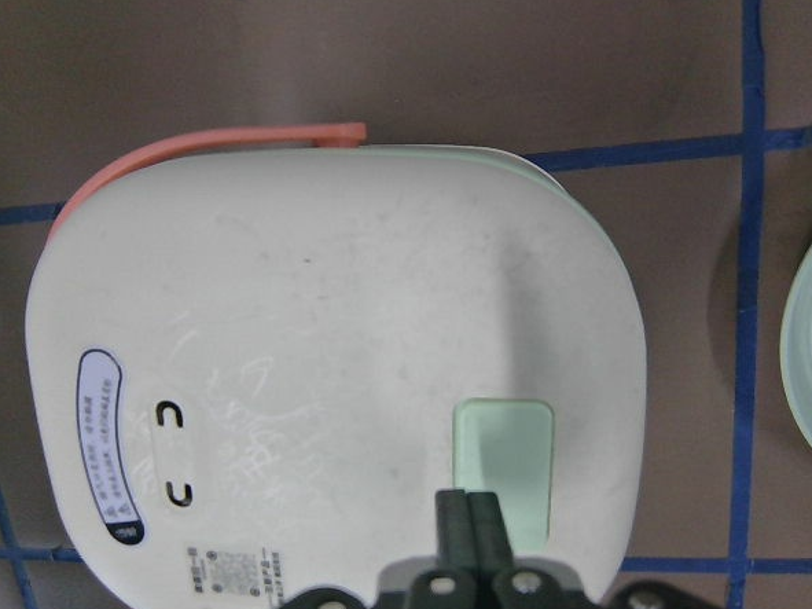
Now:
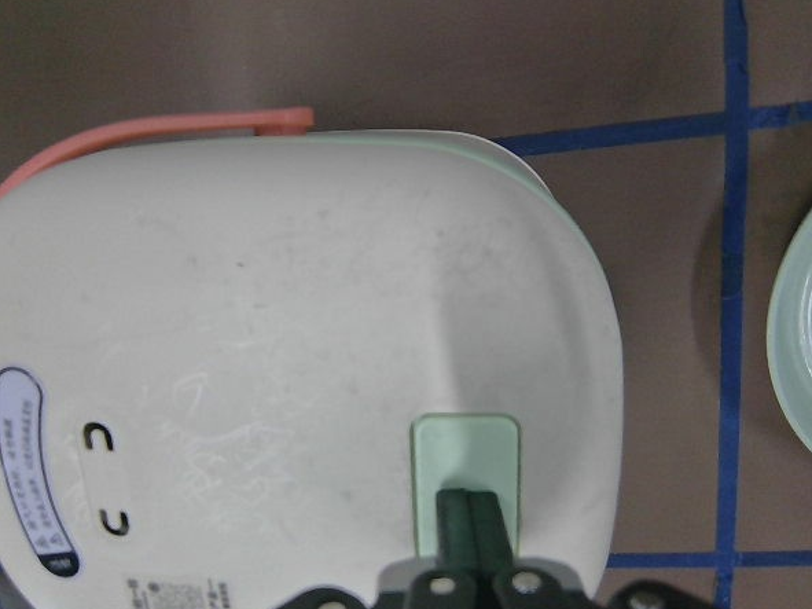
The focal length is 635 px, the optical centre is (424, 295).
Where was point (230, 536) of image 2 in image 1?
[285, 509]
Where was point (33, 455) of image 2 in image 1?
[109, 430]
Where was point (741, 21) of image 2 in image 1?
[758, 49]
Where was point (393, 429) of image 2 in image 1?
[438, 412]
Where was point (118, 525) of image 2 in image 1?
[182, 497]
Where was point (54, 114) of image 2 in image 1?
[108, 124]
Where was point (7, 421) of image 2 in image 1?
[87, 398]
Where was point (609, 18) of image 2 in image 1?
[633, 44]
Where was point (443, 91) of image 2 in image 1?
[475, 109]
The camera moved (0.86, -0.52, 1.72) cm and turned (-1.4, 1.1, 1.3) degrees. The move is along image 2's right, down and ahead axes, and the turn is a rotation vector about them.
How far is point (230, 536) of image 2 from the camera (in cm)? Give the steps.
In image 1: (285, 509)
Lens distortion: small
Corrected for the turn = (285, 509) rotated by (1.4, -1.1, -1.3) degrees = (278, 496)
Disparity in x = 278 − 230 = 48 px
Pixels from centre = 278 − 424 = -146 px
Depth = (focal length × move right − pixels from centre × move ahead) / disparity = (635 × 0.86 − (-146) × 1.72) / 48 = (546.1 − (-251.12)) / 48 = 797.22 / 48 = 16.6 cm
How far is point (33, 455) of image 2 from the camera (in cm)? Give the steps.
In image 1: (109, 430)
Lens distortion: small
Corrected for the turn = (109, 430) rotated by (1.4, -1.1, -1.3) degrees = (98, 422)
Disparity in x = 98 − 33 = 65 px
Pixels from centre = 98 − 424 = -326 px
Depth = (focal length × move right − pixels from centre × move ahead) / disparity = (635 × 0.86 − (-326) × 1.72) / 65 = (546.1 − (-560.72)) / 65 = 1106.82 / 65 = 17.0 cm
